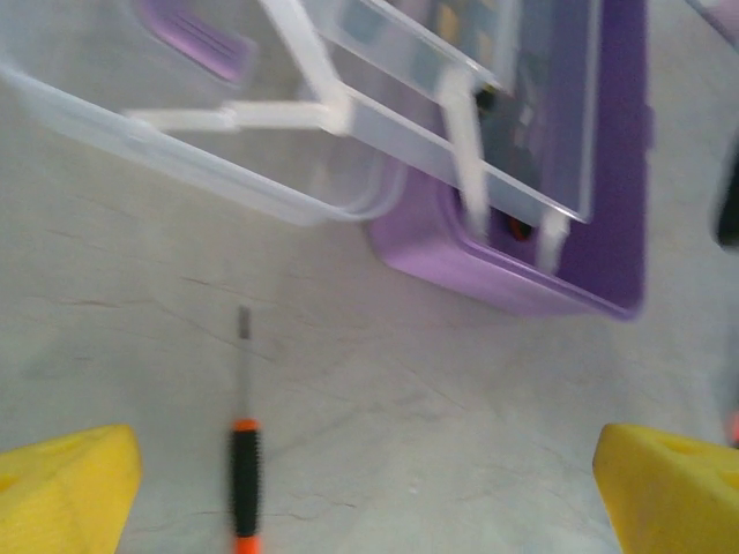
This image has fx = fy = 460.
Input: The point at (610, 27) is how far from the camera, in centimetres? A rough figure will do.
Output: 33
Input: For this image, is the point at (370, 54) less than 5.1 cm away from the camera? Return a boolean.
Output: False
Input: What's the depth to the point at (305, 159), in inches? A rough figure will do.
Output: 9
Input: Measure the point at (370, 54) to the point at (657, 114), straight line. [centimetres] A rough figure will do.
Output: 45
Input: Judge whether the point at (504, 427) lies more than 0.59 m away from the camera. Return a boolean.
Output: False
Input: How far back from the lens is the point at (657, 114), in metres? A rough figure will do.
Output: 0.45
